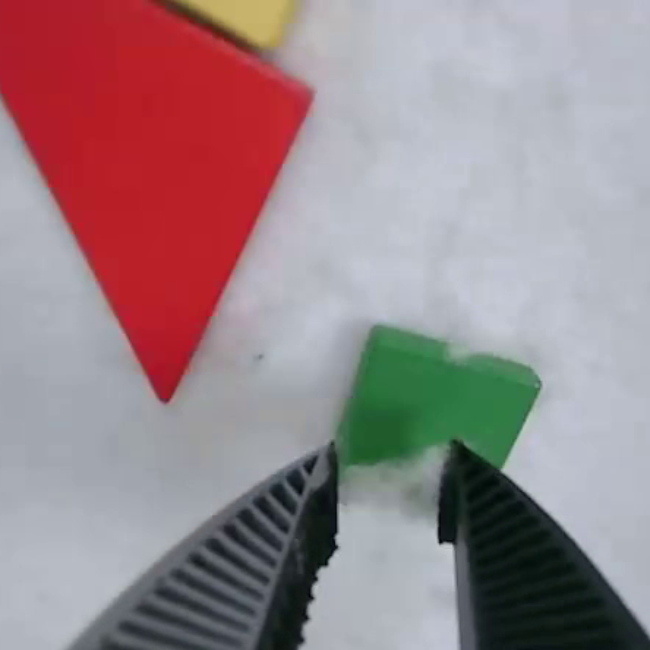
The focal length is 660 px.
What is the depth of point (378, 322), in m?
0.135
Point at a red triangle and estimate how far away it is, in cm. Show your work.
Pixel: (142, 160)
Endpoints: (57, 201), (291, 77)
Apparent size = sqrt((291 - 57)^2 + (201 - 77)^2) = 265 px
Physical size: about 4.6 cm
Distance from the camera = focal length * physical size / apparent size = 660 * 4.6 / 265 = 11.5 cm
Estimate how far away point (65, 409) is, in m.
0.146
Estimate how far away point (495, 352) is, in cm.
13.8
